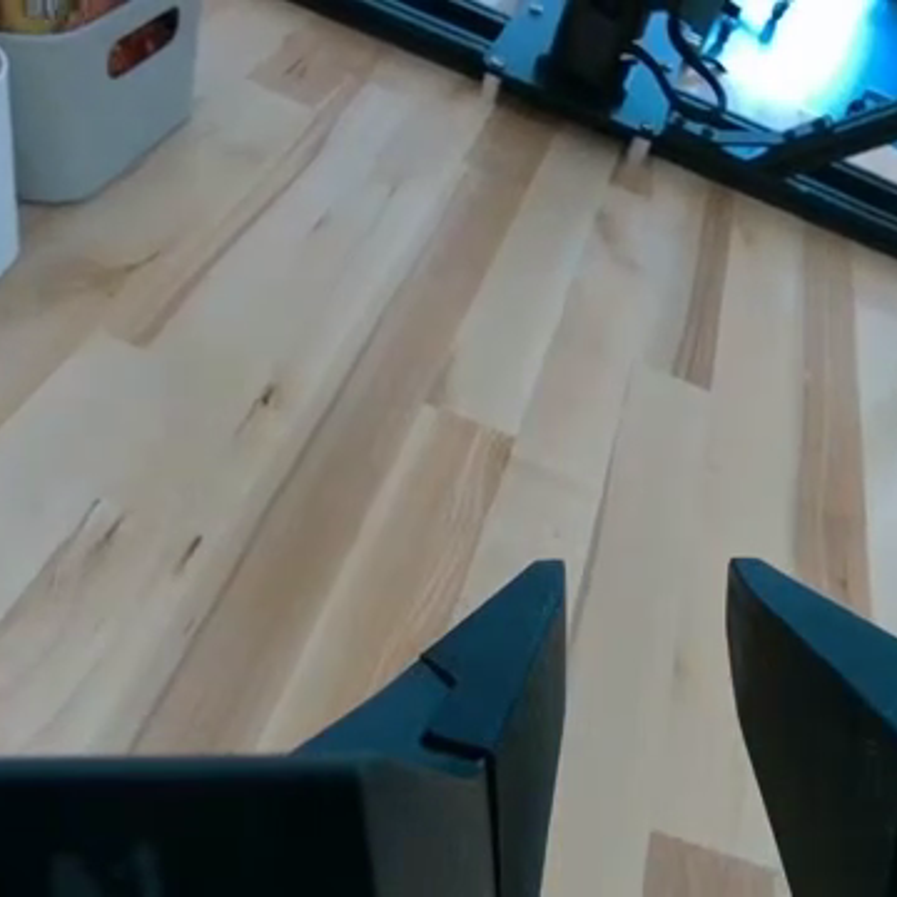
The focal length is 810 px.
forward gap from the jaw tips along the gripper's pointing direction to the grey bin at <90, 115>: 0.271 metres
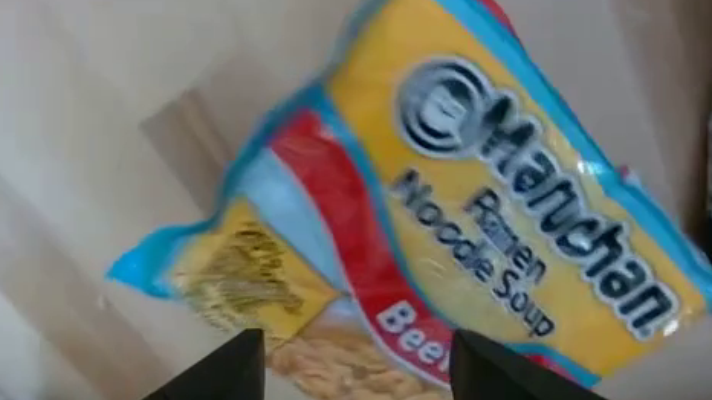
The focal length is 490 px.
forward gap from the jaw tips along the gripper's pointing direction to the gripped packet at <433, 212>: 0.025 metres
